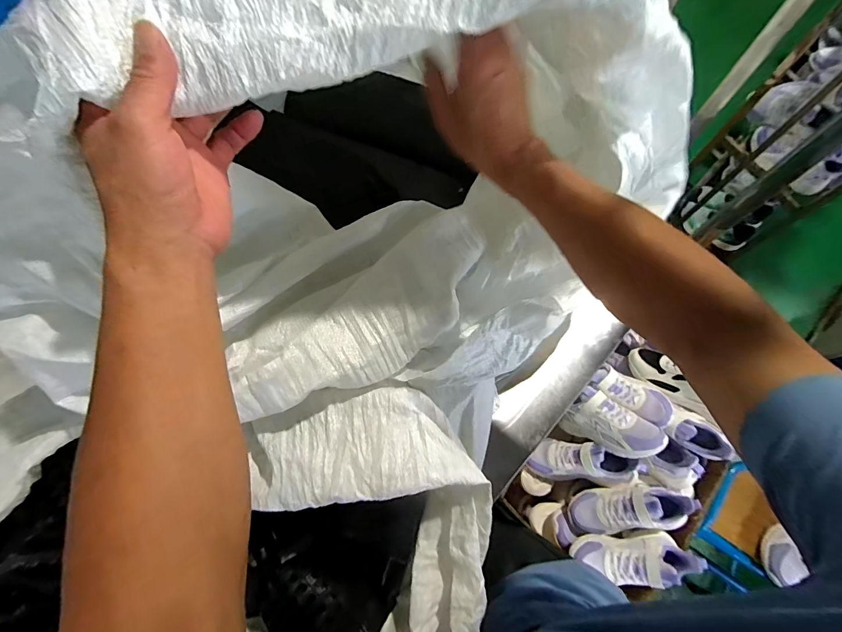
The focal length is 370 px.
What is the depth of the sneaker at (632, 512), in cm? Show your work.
Edge pixels: (566, 512), (699, 504)
True size across the view ≈ 28.7 cm
Apparent size = √((699 − 566)² + (512 − 504)²) = 133 px
Distance = focal length × true size ÷ apparent size = 370 × 28.7 ÷ 133 = 79.8 cm
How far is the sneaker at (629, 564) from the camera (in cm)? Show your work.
Edge pixels: (574, 558), (703, 559)
True size across the view ≈ 26.0 cm
Apparent size = √((703 − 574)² + (559 − 558)²) = 129 px
Distance = focal length × true size ÷ apparent size = 370 × 26.0 ÷ 129 = 74.6 cm
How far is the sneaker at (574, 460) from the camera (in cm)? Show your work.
Edge pixels: (528, 457), (638, 468)
True size across the view ≈ 25.6 cm
Apparent size = √((638 − 528)² + (468 − 457)²) = 111 px
Distance = focal length × true size ÷ apparent size = 370 × 25.6 ÷ 111 = 85.3 cm
